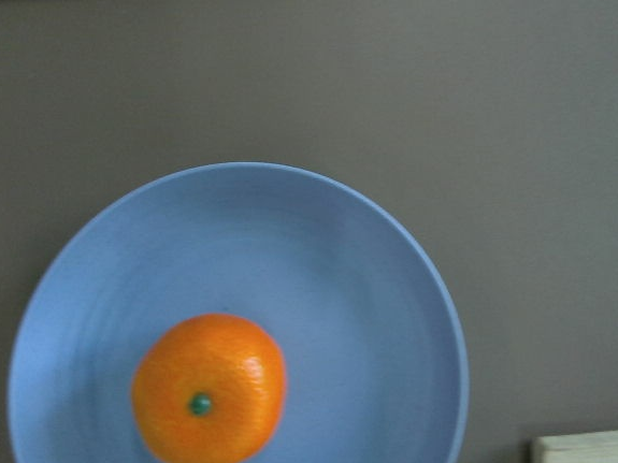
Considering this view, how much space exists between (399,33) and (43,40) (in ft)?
0.657

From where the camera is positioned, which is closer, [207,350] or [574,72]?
[207,350]

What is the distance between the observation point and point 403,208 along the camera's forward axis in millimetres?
276

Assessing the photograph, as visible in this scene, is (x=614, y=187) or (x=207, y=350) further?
(x=614, y=187)

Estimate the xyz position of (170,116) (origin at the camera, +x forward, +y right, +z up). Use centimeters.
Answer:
(27.8, -7.7, 6.4)

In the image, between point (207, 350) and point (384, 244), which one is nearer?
point (207, 350)

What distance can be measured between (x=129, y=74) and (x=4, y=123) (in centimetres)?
7.4

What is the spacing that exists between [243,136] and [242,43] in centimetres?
5.3

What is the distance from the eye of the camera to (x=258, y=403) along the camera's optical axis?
0.228 m

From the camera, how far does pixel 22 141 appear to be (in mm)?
278

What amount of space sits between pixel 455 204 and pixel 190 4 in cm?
18.7

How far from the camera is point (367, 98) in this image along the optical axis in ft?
0.912

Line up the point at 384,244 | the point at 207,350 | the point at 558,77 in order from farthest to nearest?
the point at 558,77
the point at 384,244
the point at 207,350

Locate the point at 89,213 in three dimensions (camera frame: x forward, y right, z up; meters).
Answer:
(0.277, -0.121, 0.010)

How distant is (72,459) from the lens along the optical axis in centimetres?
25.3

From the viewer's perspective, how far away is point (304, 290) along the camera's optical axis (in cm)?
27.2

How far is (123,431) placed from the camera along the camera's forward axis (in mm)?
268

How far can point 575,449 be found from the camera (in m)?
0.256

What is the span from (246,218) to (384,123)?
94 mm

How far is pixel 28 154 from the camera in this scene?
0.278 m

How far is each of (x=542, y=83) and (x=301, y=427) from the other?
0.234 metres

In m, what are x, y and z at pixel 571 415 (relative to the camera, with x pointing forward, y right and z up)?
(0.272, 0.144, -0.101)

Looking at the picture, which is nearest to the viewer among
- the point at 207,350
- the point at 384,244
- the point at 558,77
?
the point at 207,350
